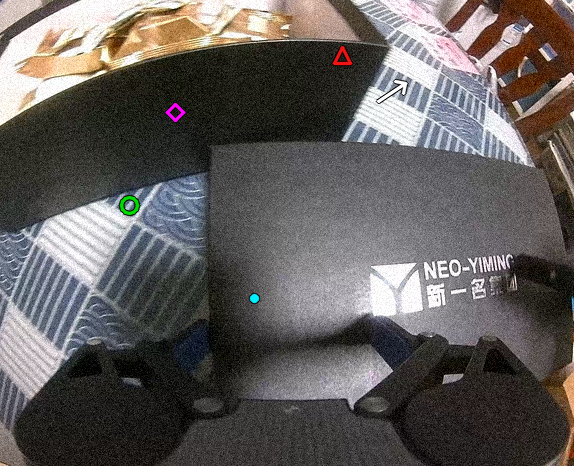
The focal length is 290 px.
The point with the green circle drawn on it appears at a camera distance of 19.4 cm.
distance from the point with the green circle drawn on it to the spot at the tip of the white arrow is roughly 31.0 cm
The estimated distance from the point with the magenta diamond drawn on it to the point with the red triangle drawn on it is 9.2 cm.
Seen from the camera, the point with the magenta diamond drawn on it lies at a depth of 13.5 cm.
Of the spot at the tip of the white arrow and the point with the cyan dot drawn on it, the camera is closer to the point with the cyan dot drawn on it.
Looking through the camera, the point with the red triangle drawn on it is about 12.4 cm away.
